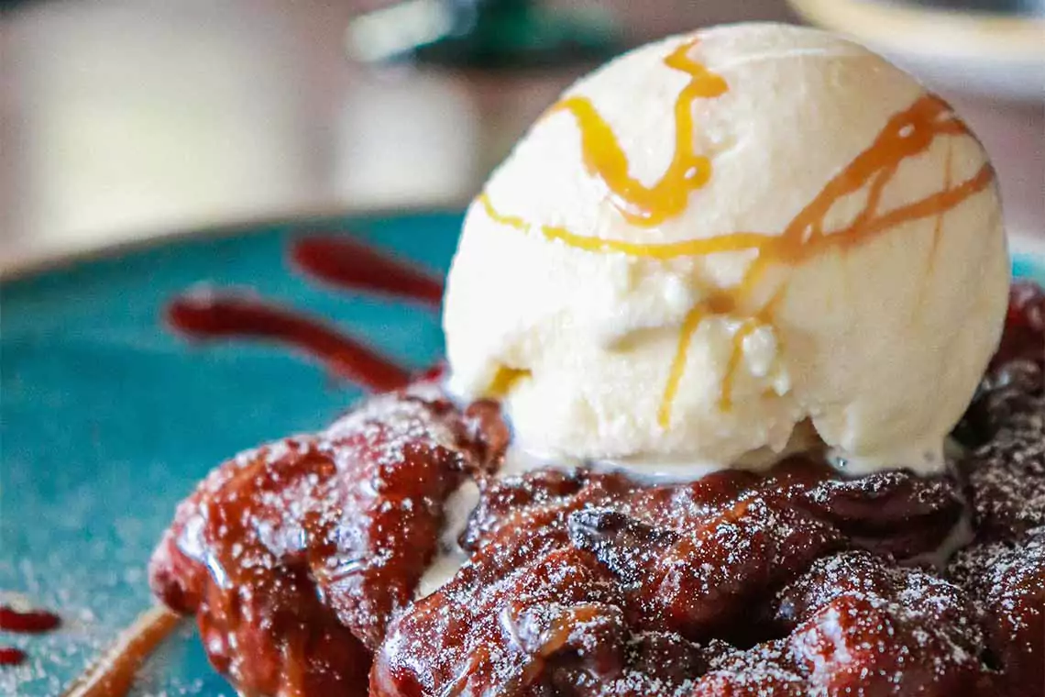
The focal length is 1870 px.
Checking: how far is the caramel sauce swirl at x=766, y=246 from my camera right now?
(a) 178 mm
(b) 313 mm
a
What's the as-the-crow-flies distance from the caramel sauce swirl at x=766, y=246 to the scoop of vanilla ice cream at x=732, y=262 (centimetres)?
0.4 cm
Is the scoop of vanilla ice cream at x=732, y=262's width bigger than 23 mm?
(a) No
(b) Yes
b
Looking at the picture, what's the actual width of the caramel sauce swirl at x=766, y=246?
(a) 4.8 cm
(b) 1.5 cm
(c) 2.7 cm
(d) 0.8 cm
a
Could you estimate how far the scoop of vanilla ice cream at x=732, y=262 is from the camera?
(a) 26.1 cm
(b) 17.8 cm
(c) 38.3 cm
b
